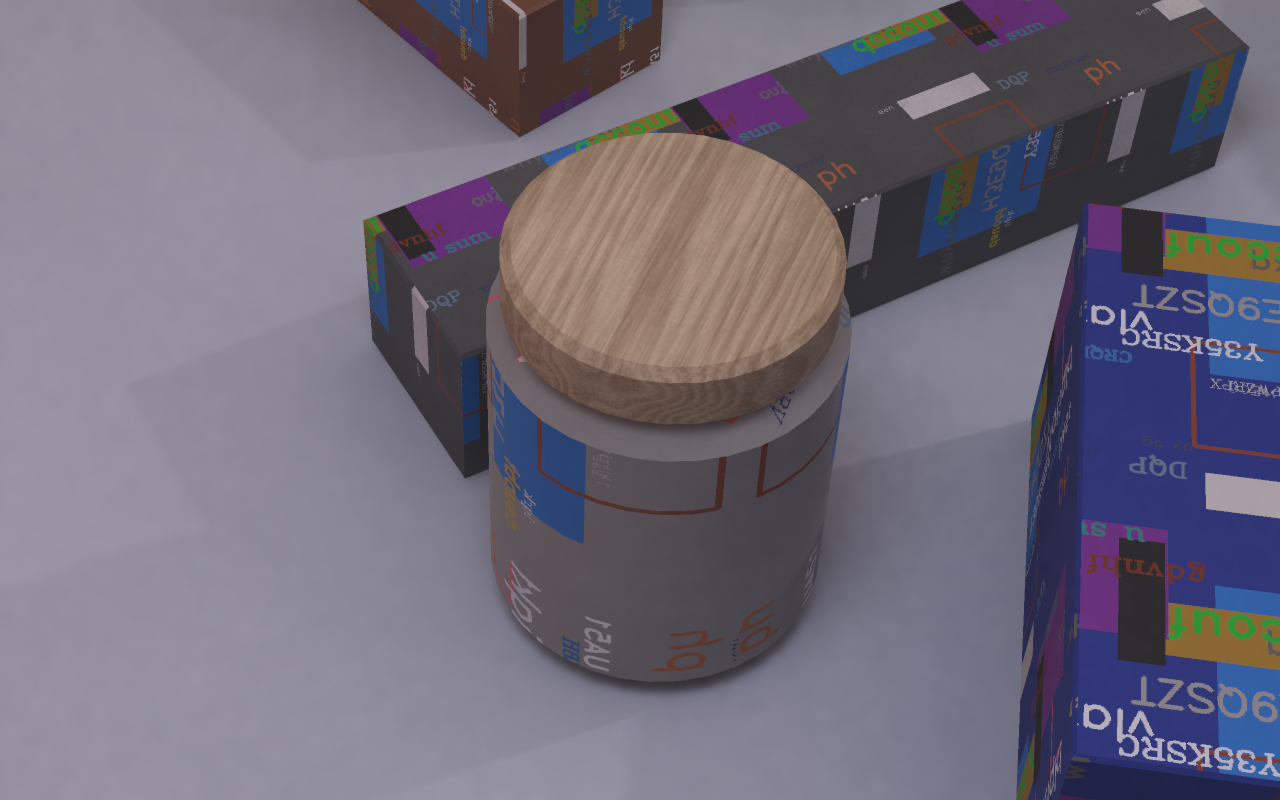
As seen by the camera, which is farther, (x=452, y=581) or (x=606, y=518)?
(x=452, y=581)

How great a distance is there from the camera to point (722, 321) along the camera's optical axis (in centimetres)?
42.0

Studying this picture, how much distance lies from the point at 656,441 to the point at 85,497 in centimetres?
14.9

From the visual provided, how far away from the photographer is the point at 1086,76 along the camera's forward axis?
54.9cm

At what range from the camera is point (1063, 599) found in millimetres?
433

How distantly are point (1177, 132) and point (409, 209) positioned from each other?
18.7 centimetres

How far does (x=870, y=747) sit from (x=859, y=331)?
0.368 ft

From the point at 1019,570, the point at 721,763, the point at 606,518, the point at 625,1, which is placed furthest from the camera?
the point at 625,1

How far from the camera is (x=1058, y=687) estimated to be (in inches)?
16.71

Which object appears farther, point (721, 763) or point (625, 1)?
point (625, 1)

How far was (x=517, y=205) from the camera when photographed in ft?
1.436

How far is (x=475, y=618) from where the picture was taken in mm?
493

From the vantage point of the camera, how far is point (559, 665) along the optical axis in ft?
1.595

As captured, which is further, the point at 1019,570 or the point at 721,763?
the point at 1019,570

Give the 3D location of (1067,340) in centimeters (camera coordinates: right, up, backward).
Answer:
(8.6, 1.2, -48.0)

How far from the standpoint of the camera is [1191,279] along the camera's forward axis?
468mm

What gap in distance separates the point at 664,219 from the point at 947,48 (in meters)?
0.144

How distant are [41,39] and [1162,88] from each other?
0.278m

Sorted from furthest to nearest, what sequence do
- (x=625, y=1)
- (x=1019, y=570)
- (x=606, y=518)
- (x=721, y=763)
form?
1. (x=625, y=1)
2. (x=1019, y=570)
3. (x=721, y=763)
4. (x=606, y=518)

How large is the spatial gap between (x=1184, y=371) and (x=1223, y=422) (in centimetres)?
1.4

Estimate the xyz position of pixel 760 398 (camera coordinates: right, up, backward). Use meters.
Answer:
(0.021, 0.000, -0.422)

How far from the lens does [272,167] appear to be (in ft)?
1.895

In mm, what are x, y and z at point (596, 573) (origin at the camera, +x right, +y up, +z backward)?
(-8, -33, -453)
